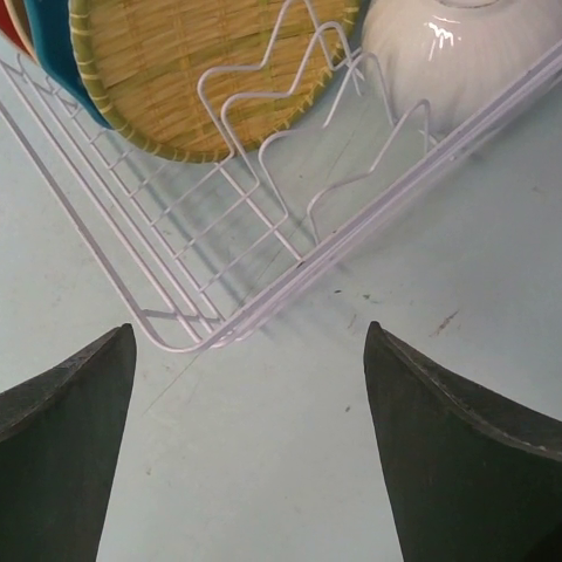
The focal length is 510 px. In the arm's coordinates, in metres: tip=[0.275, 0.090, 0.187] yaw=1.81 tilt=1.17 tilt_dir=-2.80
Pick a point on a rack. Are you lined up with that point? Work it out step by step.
Rack: at (213, 239)
Going straight down, the gripper lands at: (319, 380)
Error right in the image: about -0.071 m
Error up in the image: about 0.100 m
Image right, in the arm's axes = (cos(yaw), sin(yaw)) = (cos(1.81), sin(1.81)) = (-0.237, 0.972)
Image up, in the arm's axes = (-sin(yaw), cos(yaw)) = (-0.972, -0.237)
Move = error right * image right + error up * image up = -0.071 * (-0.237, 0.972) + 0.100 * (-0.972, -0.237) = (-0.080, -0.093) m
Goal = tip + move = (0.275, 0.090) + (-0.080, -0.093) = (0.195, -0.003) m
Distance to move = sqrt((-0.080)^2 + (-0.093)^2) = 0.123 m
Lined up (within 0.02 m)? 0.123 >= 0.02, so no
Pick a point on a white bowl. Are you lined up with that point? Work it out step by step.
White bowl: at (454, 47)
Going straight down, the gripper lands at: (319, 380)
Error right in the image: about 0.086 m
Error up in the image: about 0.163 m
Image right, in the arm's axes = (cos(yaw), sin(yaw)) = (cos(1.81), sin(1.81)) = (-0.237, 0.972)
Image up, in the arm's axes = (-sin(yaw), cos(yaw)) = (-0.972, -0.237)
Move = error right * image right + error up * image up = 0.086 * (-0.237, 0.972) + 0.163 * (-0.972, -0.237) = (-0.179, 0.045) m
Goal = tip + move = (0.275, 0.090) + (-0.179, 0.045) = (0.096, 0.135) m
Distance to move = sqrt((-0.179)^2 + 0.045^2) = 0.185 m
Lined up (within 0.02 m)? 0.185 >= 0.02, so no
